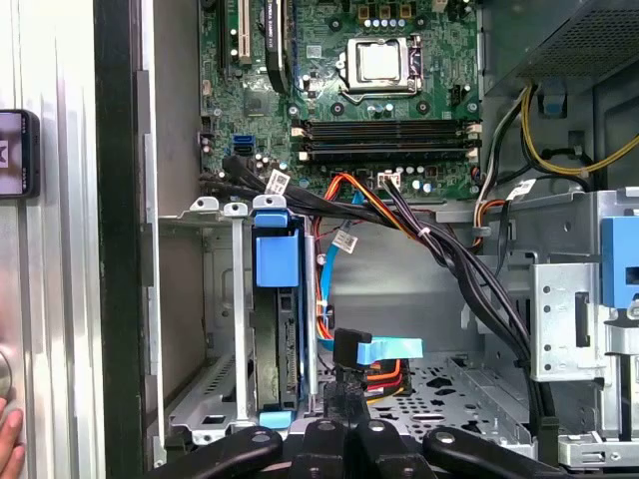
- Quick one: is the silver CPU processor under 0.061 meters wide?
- Yes.
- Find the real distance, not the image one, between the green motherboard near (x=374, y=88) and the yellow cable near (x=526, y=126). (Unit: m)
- Approximately 0.129 meters.
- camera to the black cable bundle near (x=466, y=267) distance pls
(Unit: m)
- Approximately 0.264 meters.
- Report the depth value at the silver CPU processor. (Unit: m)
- Approximately 0.339 meters.
